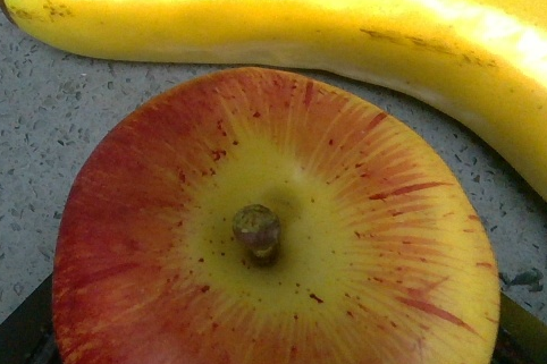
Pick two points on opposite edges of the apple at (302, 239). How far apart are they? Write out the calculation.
True size ≈ 6.2 cm
Endpoints: (57, 239), (487, 239)
Size in pixels = 487 - 57 = 430 px
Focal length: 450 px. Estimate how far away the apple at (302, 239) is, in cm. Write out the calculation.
Depth = focal length * true size / size in pixels = 450 * 6.2 / 430 = 6.5 cm
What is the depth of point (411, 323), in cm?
6.0
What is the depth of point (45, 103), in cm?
14.3
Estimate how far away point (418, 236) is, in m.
0.064
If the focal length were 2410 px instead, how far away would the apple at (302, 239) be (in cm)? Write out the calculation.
Depth = focal length * true size / size in pixels = 2410 * 6.2 / 430 = 34.7 cm
